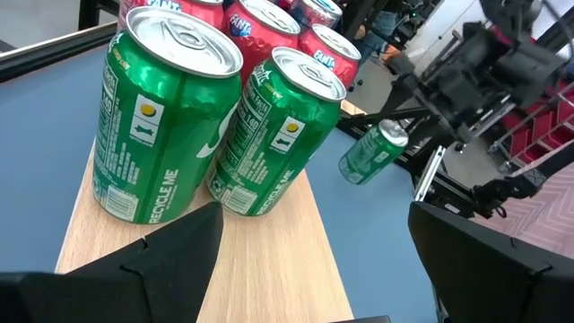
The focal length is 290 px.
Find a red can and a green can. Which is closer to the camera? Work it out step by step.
Red can: at (324, 44), depth ~ 25.4 cm
Green can: at (379, 147), depth ~ 49.2 cm
Depths: 25.4 < 49.2
Closer to the camera: red can
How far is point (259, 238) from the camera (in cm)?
26.7
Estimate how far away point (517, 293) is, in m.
0.062
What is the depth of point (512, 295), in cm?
6.3
